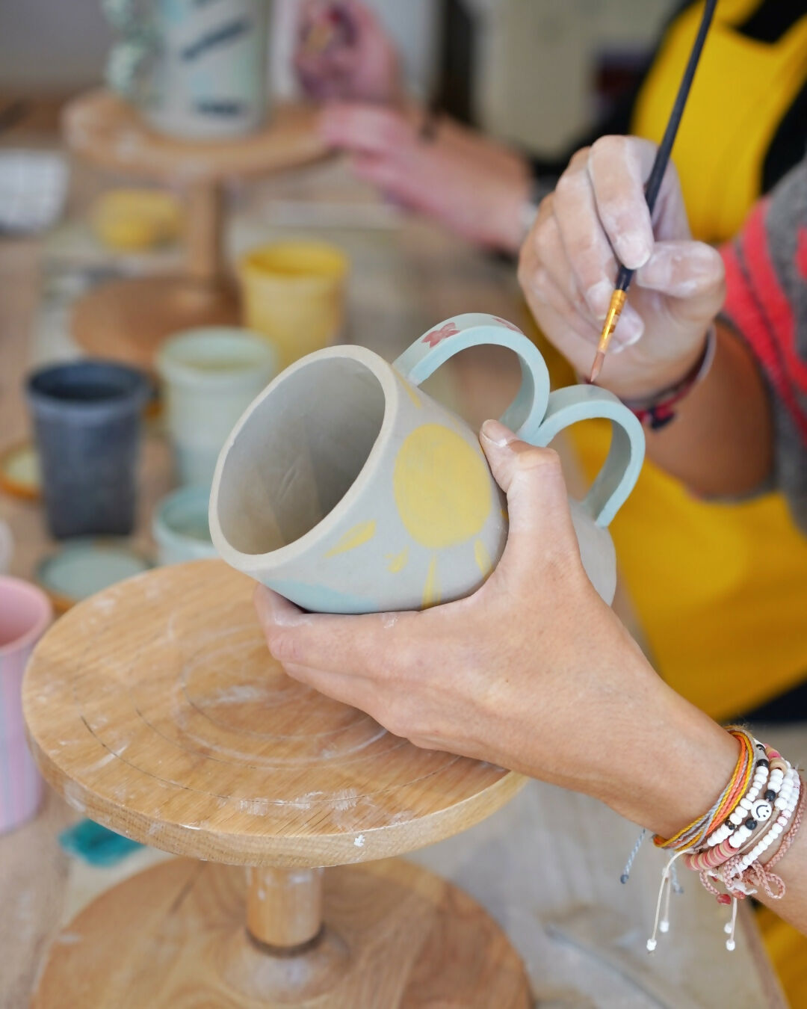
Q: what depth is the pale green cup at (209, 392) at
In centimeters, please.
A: 78.4
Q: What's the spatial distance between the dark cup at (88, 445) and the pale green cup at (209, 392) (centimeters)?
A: 6.5
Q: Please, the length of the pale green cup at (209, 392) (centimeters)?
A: 7.6
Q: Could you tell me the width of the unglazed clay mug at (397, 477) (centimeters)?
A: 8.4
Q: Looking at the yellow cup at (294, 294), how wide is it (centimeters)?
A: 6.2
